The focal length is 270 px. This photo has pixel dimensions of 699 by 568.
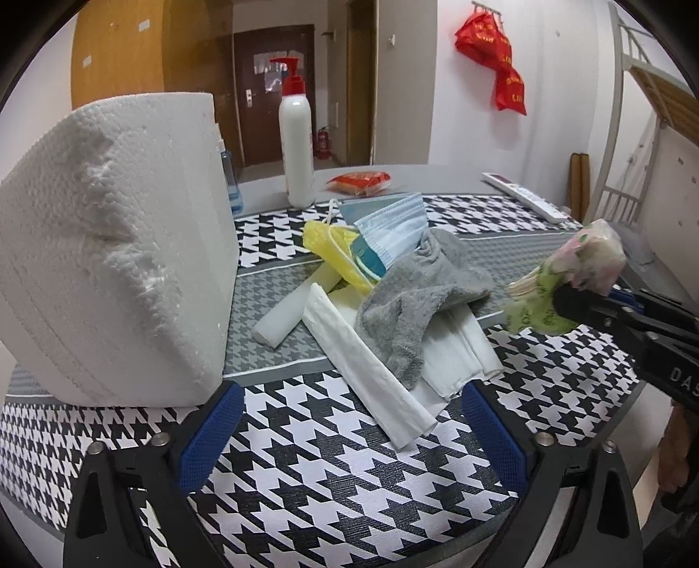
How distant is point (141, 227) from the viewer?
74 mm

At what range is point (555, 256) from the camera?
11.2cm

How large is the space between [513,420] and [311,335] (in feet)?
0.45

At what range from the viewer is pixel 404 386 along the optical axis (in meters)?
0.14

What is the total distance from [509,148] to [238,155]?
2960 mm

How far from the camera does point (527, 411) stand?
131 mm

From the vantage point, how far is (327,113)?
2.96 m

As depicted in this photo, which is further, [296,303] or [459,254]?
[459,254]

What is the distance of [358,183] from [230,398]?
12.69 inches

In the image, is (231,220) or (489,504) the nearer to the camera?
(489,504)

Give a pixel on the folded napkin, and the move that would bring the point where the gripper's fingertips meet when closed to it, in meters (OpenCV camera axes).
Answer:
(367, 362), offset (0.009, -0.004, 0.009)

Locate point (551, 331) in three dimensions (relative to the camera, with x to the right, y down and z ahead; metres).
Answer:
(0.121, 0.017, 0.129)

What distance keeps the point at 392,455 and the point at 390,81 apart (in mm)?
1924

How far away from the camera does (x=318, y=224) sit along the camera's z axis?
0.663ft

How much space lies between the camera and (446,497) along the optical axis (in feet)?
0.33

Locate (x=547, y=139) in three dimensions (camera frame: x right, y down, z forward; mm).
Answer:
(1326, -1116, 1199)

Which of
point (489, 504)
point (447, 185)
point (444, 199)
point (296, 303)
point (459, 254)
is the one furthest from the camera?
point (447, 185)

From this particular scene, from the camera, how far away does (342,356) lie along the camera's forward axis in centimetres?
15.5
